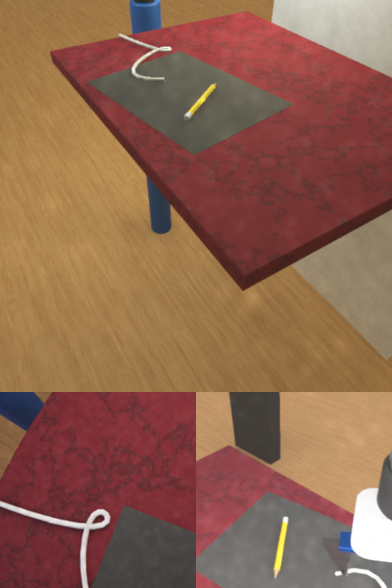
<question>How far back from the lens is point (x=115, y=476) in centimetres?</question>
<answer>approx. 27.1 cm</answer>
<question>Depth estimate for point (x=155, y=420), please. Report lengths in centimetres.</question>
<answer>approx. 26.7 cm</answer>
<question>From where this photo was taken, how far away is point (x=45, y=405) in centimetres?</question>
<answer>approx. 28.5 cm</answer>
<question>Depth reading at point (x=40, y=476) in centimetres?</question>
<answer>approx. 28.2 cm</answer>
<question>Measure point (x=141, y=529) to point (x=102, y=586), straight line. Report lengths in centimetres.</question>
<answer>approx. 8.7 cm</answer>
<question>Where along the depth axis is point (x=35, y=487), counting from the camera in centimetres?</question>
<answer>approx. 28.3 cm</answer>
